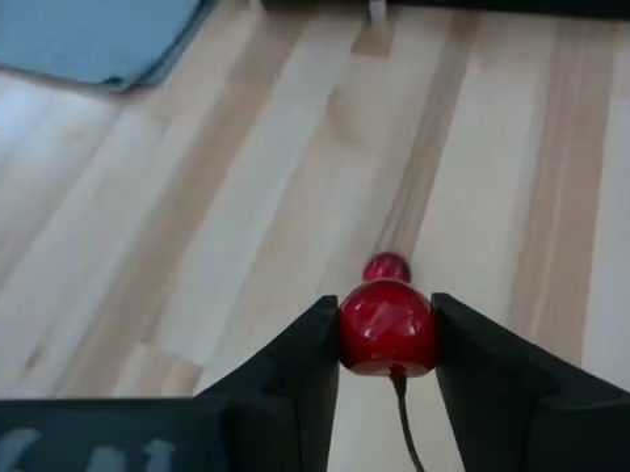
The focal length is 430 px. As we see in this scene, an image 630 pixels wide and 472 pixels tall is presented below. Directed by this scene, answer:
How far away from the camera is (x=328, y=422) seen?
8.5 cm

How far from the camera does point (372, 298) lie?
94 mm

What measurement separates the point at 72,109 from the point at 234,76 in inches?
5.25

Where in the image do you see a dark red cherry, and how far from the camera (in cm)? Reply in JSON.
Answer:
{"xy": [386, 328], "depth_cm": 8.9}

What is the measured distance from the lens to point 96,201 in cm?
29.7

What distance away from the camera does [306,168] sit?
0.893 feet

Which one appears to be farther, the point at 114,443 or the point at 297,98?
the point at 297,98

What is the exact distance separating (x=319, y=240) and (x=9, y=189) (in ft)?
0.778

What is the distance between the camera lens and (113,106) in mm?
340

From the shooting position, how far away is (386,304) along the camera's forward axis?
92mm

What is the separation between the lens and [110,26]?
390 millimetres

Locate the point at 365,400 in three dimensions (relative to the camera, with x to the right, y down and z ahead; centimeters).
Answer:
(2.4, 7.9, 20.1)

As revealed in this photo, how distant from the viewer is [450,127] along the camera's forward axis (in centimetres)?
26.3

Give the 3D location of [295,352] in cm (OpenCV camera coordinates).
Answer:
(-0.3, 2.0, 7.4)

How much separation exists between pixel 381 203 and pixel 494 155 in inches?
2.92

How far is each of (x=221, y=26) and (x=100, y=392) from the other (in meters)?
0.289

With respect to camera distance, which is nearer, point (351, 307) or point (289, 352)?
point (289, 352)

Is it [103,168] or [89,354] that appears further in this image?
[103,168]
